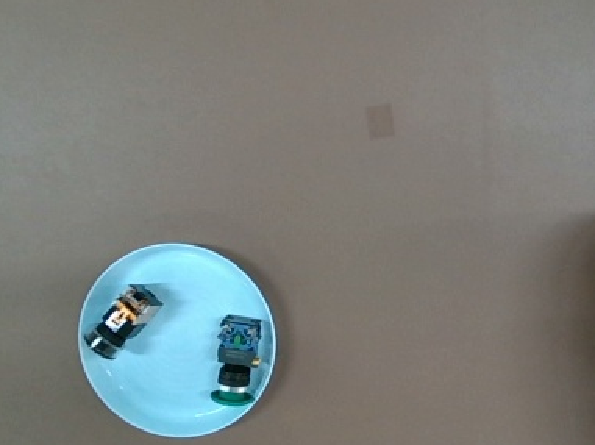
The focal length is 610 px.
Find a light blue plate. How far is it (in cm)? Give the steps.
Pixel: (158, 384)
Edges: (177, 244), (177, 436)
Size in pixels = 436 - 244 = 192 px
Physical size ~ 18.2 cm
Depth = focal length * physical size / size in pixels = 610 * 18.2 / 192 = 57.8 cm
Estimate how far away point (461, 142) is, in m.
0.547
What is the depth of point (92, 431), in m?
0.592
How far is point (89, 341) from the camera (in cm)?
54.4
